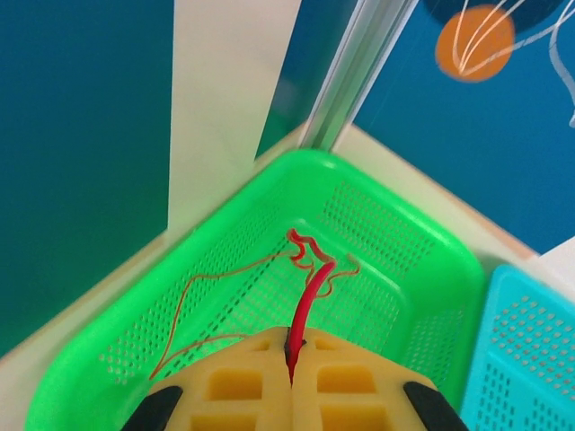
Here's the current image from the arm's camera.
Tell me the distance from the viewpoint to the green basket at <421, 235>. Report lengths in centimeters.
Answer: It's about 40.1 cm away.
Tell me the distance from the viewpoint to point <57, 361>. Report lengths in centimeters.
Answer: It's about 21.6 cm away.
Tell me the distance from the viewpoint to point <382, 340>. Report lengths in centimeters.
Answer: It's about 39.7 cm away.
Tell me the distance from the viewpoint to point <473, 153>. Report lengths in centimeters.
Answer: It's about 35.1 cm away.
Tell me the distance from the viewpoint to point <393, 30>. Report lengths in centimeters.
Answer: It's about 32.2 cm away.
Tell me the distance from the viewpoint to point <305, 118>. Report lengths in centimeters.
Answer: It's about 38.5 cm away.
